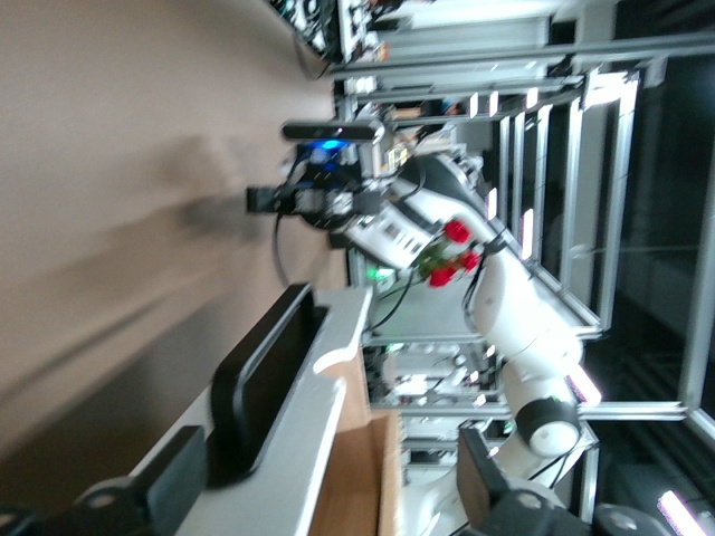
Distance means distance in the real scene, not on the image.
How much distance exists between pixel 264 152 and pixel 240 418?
578 millimetres

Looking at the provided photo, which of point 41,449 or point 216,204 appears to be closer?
point 41,449

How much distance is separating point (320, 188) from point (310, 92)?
0.699 meters

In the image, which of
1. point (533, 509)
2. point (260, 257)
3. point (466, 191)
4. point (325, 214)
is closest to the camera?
point (533, 509)

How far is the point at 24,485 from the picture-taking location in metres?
0.250

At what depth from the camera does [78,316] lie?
29.5cm

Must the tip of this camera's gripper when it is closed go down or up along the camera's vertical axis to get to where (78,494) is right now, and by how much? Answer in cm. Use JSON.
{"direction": "down", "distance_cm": 8.7}

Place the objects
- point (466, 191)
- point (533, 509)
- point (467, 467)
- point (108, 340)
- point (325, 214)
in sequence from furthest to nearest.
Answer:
point (466, 191) > point (325, 214) > point (108, 340) > point (467, 467) > point (533, 509)

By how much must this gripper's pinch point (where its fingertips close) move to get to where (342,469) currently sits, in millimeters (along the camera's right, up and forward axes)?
(-11, -161, 325)

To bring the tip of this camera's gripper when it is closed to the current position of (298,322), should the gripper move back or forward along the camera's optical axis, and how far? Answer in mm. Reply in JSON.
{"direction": "forward", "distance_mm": 165}

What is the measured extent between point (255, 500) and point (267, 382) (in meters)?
0.077

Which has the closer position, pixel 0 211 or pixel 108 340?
pixel 0 211

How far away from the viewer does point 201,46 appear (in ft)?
1.616

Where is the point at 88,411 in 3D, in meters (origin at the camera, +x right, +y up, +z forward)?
(-0.191, -0.098, 0.302)

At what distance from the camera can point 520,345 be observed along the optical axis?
2.076 ft

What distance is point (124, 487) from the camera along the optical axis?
110mm

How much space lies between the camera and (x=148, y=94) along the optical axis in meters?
0.384

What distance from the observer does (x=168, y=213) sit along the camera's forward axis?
0.410 meters

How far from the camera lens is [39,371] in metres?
0.263

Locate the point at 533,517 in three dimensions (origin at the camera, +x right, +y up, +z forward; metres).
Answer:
(0.039, -0.056, 0.098)

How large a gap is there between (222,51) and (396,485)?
54.0 cm

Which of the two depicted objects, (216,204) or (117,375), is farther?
(216,204)

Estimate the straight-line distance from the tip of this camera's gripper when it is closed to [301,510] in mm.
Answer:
35

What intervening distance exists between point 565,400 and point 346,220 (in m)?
0.434

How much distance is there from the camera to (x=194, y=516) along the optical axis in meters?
0.170

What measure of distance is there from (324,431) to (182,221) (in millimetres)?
305

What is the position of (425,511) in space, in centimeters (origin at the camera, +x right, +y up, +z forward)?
(13.4, -49.9, 89.6)
